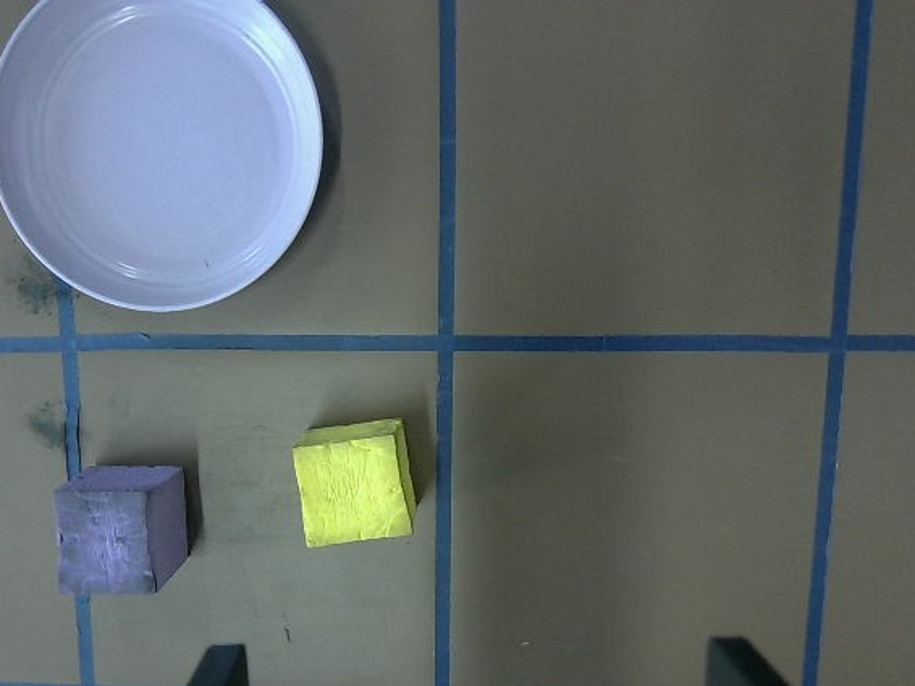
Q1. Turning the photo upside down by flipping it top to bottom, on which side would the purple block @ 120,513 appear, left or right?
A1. left

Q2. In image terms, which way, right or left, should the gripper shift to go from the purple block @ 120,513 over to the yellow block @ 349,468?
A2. right

